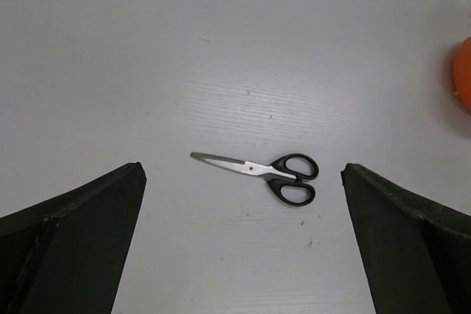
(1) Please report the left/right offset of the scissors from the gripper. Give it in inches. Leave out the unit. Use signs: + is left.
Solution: -1.4
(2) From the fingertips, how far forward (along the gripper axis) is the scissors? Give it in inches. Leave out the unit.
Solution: 5.2
